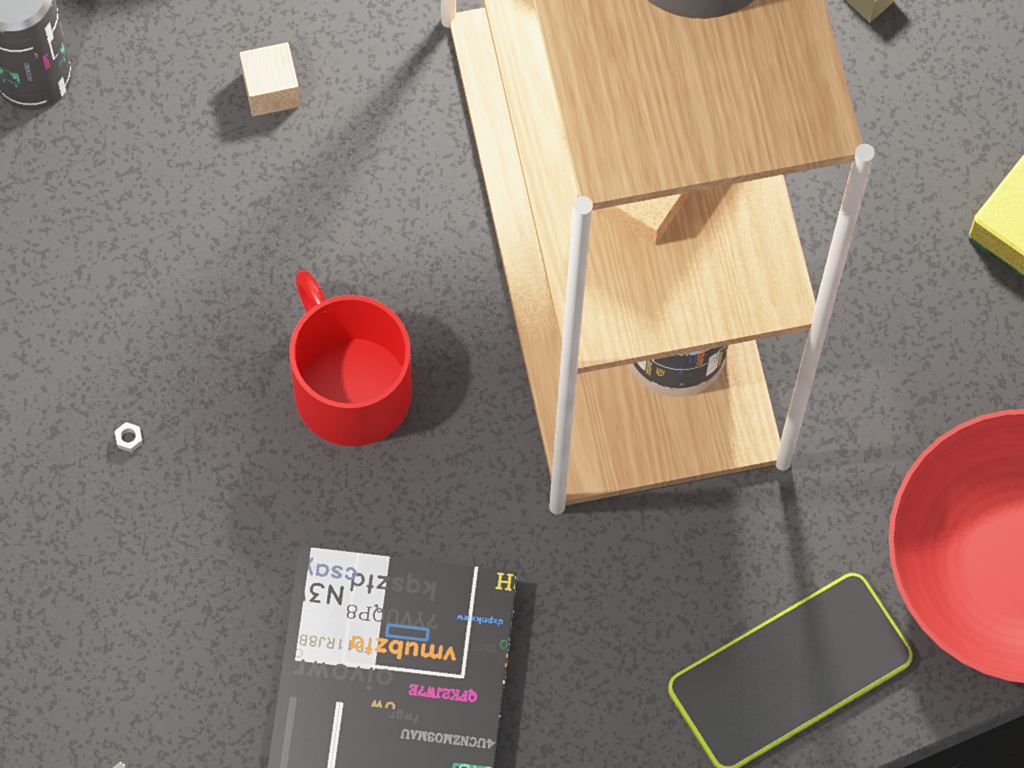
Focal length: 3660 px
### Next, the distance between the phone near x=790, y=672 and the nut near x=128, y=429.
About 1.5 feet, straight-line.

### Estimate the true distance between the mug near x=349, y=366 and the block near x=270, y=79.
I'd say 0.7 feet.

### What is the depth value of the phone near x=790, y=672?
It's 7.8 feet away.

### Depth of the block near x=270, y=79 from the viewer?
Maybe 8.2 feet.

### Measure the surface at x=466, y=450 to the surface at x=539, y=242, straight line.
0.9 feet or so.

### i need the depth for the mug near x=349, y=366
I'd say 8.0 feet.

